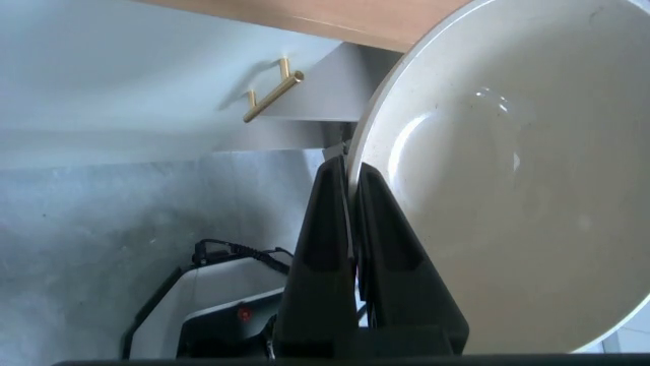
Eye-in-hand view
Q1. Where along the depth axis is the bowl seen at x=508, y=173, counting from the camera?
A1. 18.5 centimetres

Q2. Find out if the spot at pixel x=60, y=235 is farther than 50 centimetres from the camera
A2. yes

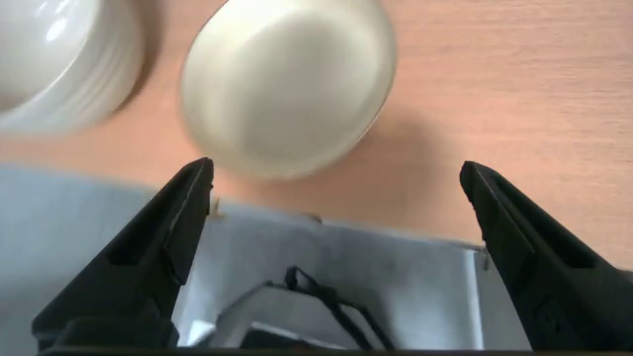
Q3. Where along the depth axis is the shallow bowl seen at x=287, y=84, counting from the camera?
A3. 24.9 centimetres

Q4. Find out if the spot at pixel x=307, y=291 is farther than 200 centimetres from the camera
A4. no

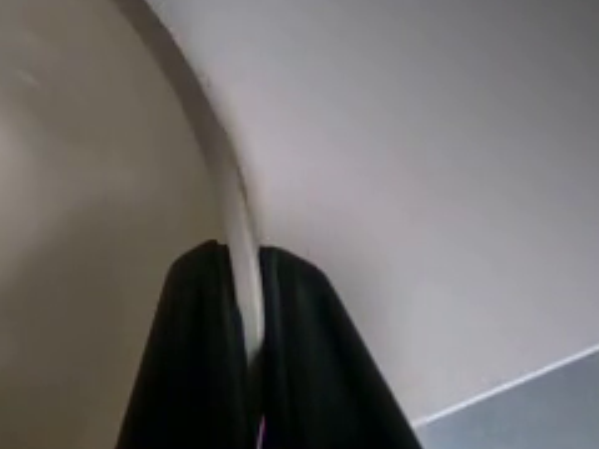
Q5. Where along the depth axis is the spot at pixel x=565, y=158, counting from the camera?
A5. 17.5 centimetres

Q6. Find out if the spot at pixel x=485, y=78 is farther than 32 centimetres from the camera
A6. no

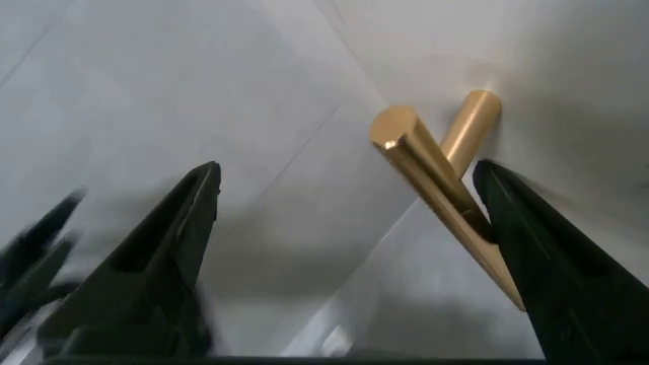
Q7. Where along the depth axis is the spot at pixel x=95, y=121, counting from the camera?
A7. 42.1 centimetres

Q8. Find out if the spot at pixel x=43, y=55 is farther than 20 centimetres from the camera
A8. yes

